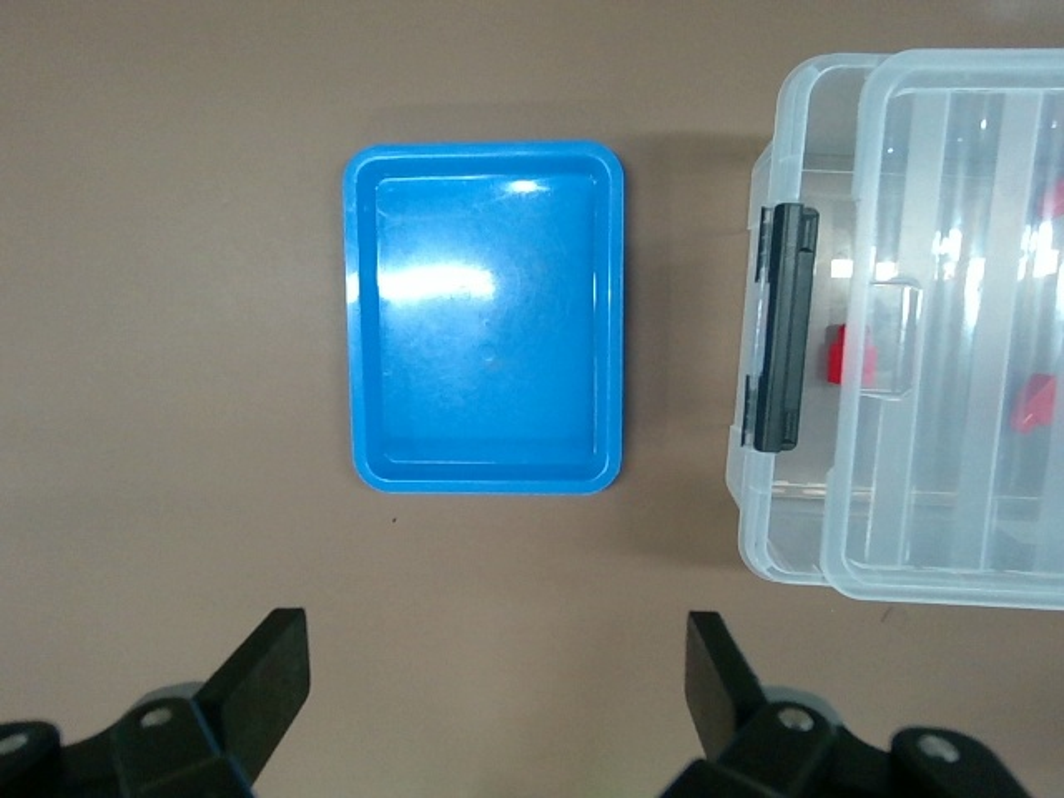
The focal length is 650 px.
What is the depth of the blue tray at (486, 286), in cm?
61.8
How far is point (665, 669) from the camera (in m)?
0.679
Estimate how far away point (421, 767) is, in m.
0.705
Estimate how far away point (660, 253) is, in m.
0.627
